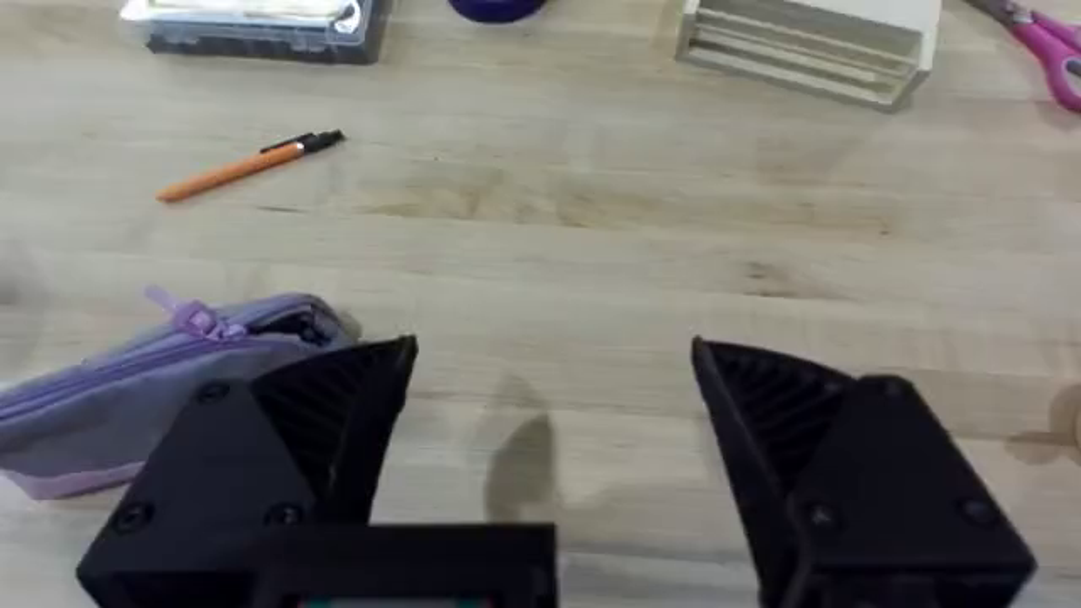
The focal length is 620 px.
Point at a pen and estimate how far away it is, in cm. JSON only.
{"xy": [250, 164], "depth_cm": 47.9}
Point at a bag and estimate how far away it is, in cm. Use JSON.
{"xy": [161, 397], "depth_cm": 34.5}
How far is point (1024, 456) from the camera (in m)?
0.411
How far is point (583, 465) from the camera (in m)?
0.413
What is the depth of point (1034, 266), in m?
0.454
